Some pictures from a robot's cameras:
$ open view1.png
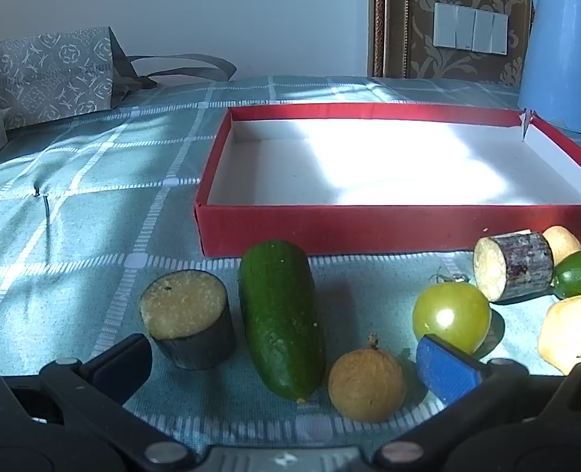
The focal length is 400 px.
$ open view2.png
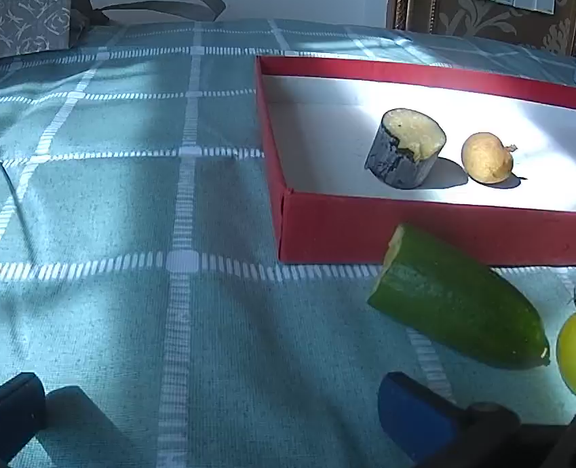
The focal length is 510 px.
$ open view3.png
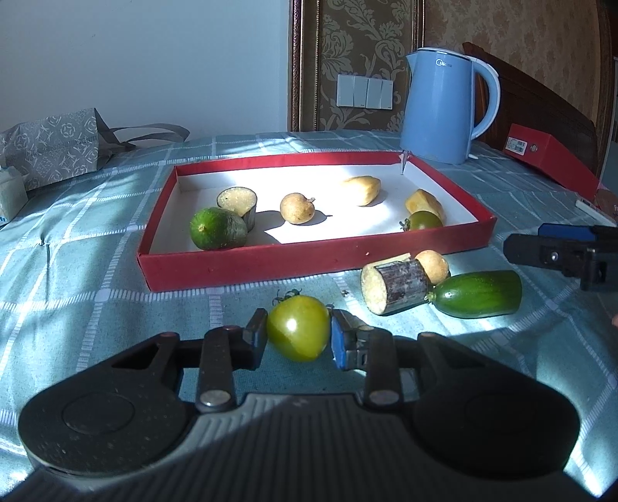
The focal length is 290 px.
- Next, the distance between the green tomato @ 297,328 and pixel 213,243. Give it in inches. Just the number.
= 3.1
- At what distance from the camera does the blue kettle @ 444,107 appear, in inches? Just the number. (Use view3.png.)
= 18.2
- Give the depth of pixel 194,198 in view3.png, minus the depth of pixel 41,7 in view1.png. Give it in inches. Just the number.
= -12.1
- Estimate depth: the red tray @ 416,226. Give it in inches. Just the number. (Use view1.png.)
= 8.4
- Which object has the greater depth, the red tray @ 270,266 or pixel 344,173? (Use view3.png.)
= pixel 344,173
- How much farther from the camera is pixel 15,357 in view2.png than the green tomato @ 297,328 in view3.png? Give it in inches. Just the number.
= 0.9
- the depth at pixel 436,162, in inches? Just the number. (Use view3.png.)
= 19.7
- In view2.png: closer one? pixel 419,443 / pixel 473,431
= pixel 473,431
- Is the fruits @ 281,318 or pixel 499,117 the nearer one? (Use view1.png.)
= fruits @ 281,318
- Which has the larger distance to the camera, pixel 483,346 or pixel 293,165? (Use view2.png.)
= pixel 293,165
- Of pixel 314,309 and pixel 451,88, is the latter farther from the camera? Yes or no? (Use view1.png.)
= yes
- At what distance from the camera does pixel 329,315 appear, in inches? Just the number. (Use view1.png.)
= 7.4
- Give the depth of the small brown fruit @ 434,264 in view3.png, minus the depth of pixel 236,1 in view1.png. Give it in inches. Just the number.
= -18.3
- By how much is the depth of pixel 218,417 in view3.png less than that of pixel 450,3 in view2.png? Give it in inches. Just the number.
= 25.5
